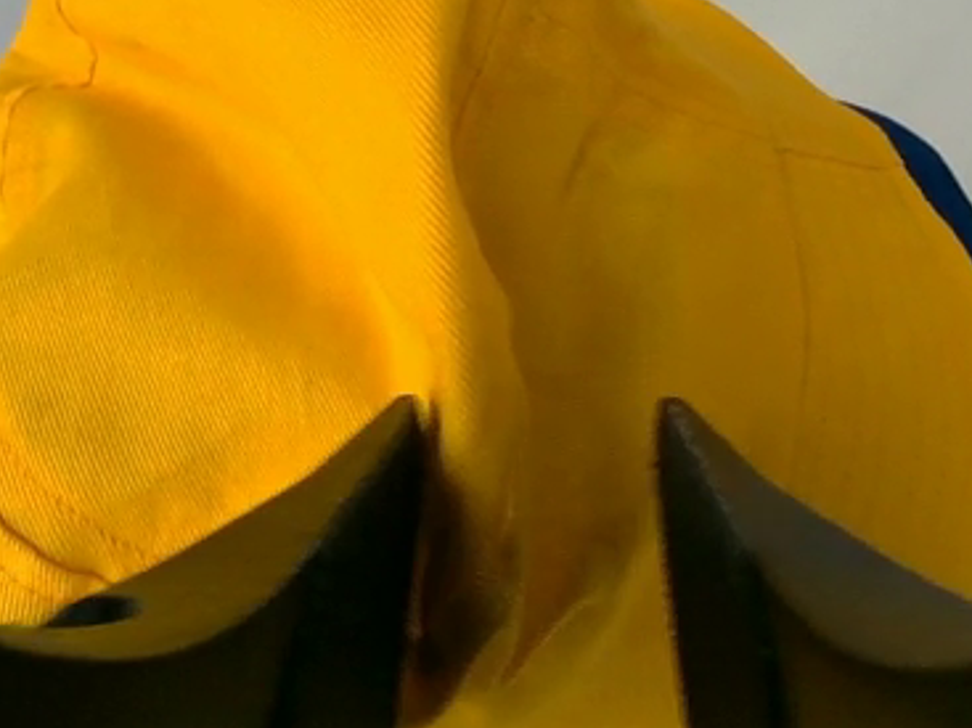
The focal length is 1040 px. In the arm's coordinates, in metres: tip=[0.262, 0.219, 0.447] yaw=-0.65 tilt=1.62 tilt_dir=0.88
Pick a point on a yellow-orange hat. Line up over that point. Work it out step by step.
Yellow-orange hat: at (319, 152)
Spot straight below the gripper: (544, 409)
Offset right in the picture ≈ -0.008 m
Offset up in the picture ≈ 0.028 m
Picture right, in the arm's axes = (cos(yaw), sin(yaw)) = (cos(-0.65), sin(-0.65)) = (0.796, -0.605)
Picture up, in the arm's axes = (-sin(yaw), cos(yaw)) = (0.605, 0.796)
Move = offset right × picture right + offset up × picture up = -0.008 × (0.796, -0.605) + 0.028 × (0.605, 0.796) = (0.011, 0.027) m
New position = tip + move = (0.262, 0.219) + (0.011, 0.027) = (0.273, 0.246) m
Distance to move = √(0.011² + 0.027²) = 0.029 m
Lined up to begin with (within 0.02 m)? 0.029 ≥ 0.02, so no
